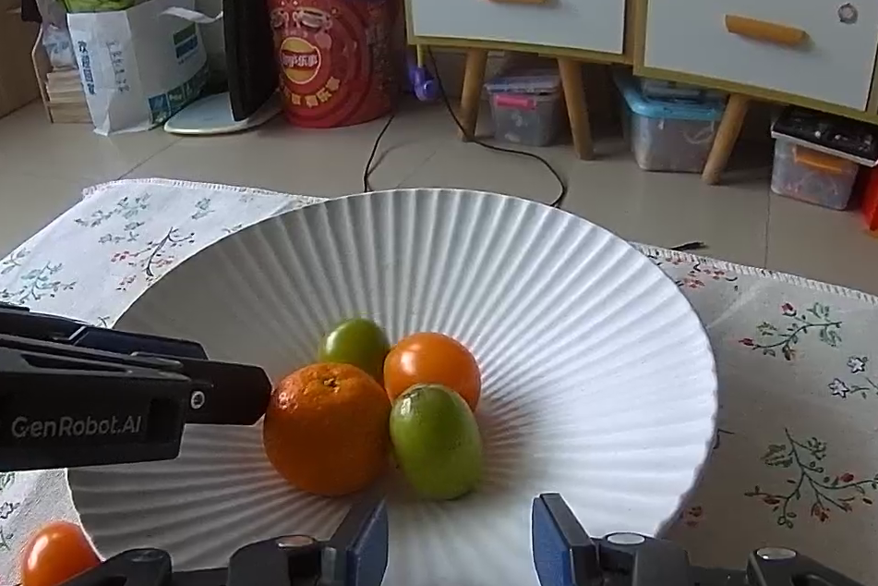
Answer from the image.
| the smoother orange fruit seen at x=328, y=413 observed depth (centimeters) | 20 |
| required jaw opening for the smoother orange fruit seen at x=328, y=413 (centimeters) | 4 |
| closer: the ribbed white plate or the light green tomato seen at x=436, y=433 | light green tomato |
